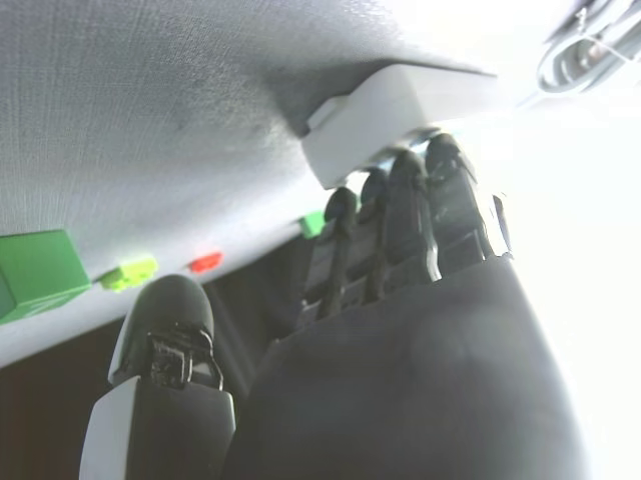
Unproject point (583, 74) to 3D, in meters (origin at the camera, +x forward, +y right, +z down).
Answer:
(0.228, 0.169, -0.128)

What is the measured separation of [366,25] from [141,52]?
7.3cm

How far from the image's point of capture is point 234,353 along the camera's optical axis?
76.4cm

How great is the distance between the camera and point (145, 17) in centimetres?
7.0

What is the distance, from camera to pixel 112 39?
72mm

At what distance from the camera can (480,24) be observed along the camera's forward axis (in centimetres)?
15.1

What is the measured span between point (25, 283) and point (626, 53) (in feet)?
1.097

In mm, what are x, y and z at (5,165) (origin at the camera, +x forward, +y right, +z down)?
(91, -96, -26)

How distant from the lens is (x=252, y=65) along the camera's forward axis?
10.5 cm

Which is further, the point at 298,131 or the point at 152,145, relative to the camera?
the point at 298,131

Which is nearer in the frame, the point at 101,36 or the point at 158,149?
the point at 101,36

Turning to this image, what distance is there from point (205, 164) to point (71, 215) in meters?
0.060

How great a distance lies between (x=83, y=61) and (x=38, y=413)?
67.4cm

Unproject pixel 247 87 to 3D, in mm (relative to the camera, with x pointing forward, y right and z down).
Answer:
(115, -33, -59)

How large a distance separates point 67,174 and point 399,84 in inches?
5.28

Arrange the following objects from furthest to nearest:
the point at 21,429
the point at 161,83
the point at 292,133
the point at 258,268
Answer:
the point at 258,268 → the point at 21,429 → the point at 292,133 → the point at 161,83

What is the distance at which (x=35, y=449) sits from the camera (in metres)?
0.491

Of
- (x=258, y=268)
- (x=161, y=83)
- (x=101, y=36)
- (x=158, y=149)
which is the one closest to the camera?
(x=101, y=36)

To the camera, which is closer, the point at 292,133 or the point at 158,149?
the point at 158,149

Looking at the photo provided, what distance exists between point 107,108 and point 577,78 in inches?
11.42

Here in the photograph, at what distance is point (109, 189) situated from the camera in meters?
0.136

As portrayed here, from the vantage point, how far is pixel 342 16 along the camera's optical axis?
10.2cm

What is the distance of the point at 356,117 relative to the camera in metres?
0.158
